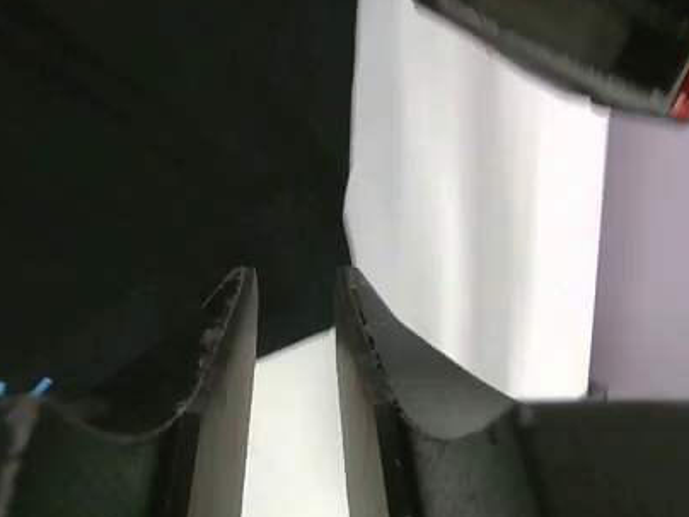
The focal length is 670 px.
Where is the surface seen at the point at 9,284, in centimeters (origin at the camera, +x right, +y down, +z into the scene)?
(-11.7, 0.9, 22.6)

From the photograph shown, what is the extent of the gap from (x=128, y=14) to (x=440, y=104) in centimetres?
24.1

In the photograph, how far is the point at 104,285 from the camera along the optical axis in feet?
0.838

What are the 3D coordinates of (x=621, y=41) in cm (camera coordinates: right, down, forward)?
(8.9, -7.1, 21.7)

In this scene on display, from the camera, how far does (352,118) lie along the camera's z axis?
36.2cm

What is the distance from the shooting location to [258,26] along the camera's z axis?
0.292 meters

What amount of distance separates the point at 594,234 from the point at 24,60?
606 millimetres

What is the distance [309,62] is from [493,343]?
0.325 m

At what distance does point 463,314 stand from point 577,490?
48.5 cm

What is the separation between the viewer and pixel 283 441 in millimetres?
382

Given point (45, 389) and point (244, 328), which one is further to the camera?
point (45, 389)

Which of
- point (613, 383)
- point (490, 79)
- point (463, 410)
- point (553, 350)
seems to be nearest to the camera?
point (463, 410)

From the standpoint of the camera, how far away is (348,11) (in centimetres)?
34.3

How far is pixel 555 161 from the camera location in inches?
23.11

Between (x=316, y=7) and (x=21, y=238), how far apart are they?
0.591 feet

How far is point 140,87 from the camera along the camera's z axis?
0.819ft

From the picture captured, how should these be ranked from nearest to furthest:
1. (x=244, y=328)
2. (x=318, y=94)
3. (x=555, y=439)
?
(x=555, y=439)
(x=244, y=328)
(x=318, y=94)

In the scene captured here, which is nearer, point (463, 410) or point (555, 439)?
point (555, 439)

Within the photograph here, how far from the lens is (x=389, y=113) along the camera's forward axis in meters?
0.392

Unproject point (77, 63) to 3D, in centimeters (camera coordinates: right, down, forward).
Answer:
(-9.6, -7.0, 22.8)

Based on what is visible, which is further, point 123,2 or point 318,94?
point 318,94

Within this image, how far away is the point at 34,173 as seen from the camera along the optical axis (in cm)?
22.4

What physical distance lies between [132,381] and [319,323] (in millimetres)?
281
